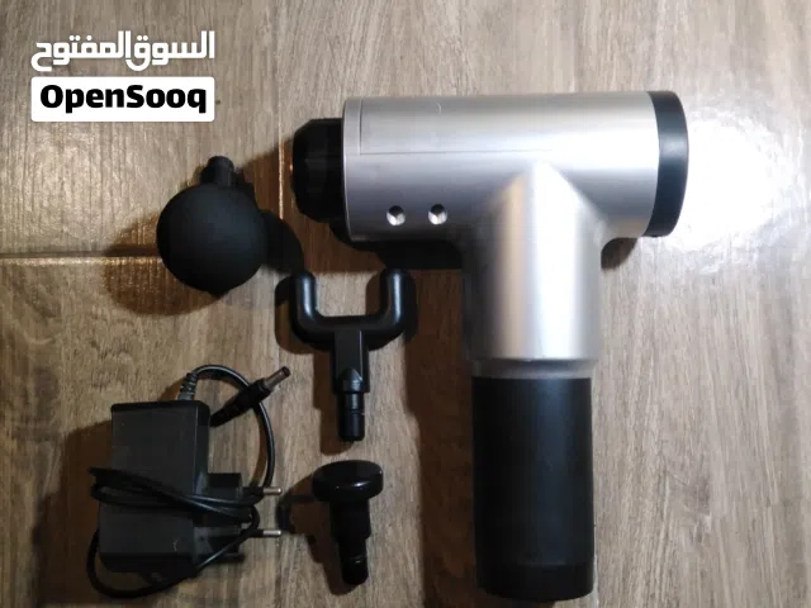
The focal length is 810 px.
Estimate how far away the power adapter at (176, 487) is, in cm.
37.1
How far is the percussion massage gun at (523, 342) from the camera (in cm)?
36.4
